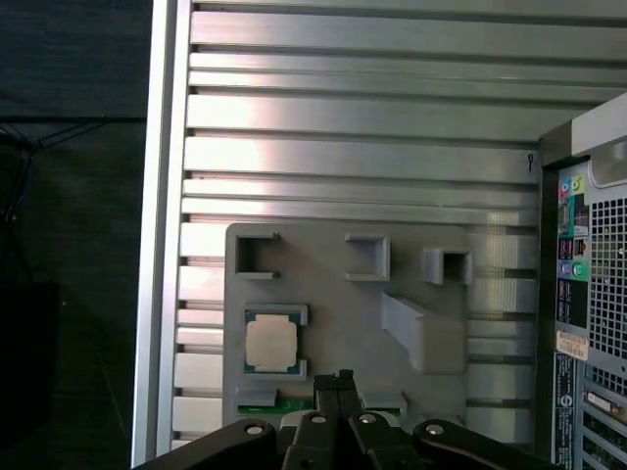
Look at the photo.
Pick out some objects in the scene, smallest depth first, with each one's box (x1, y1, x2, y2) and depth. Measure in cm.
- computer tower: [535, 96, 627, 470]; 32.8 cm
- gray plastic tray: [223, 223, 471, 427]; 34.9 cm

